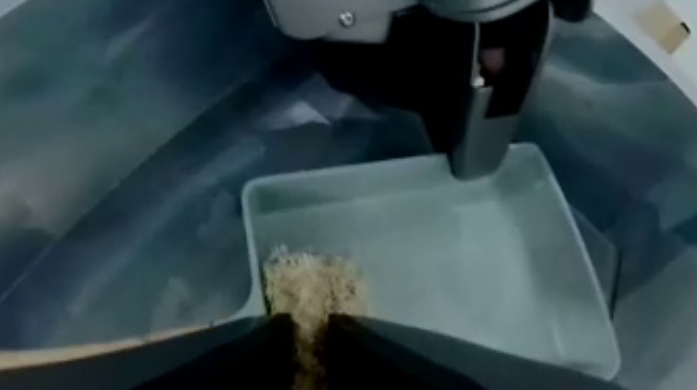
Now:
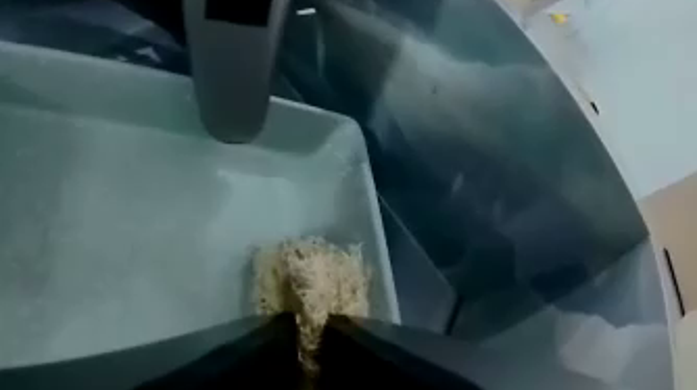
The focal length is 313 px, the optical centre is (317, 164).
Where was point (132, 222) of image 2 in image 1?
[415, 263]
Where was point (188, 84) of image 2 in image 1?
[445, 158]
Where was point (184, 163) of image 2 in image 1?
[428, 209]
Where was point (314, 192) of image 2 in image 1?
[515, 203]
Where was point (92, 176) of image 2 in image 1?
[378, 240]
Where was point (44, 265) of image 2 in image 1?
[375, 313]
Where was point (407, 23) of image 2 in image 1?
[563, 61]
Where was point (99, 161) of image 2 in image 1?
[377, 228]
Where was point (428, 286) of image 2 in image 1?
[596, 247]
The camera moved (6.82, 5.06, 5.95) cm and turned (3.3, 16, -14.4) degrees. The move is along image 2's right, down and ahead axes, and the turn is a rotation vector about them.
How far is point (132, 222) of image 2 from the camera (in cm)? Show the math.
In image 1: (415, 263)
Lens distortion: too large to triangulate
Estimated depth: about 12.0 cm
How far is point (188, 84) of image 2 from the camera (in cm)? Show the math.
In image 1: (445, 158)
Lens distortion: too large to triangulate
Estimated depth: about 12.1 cm
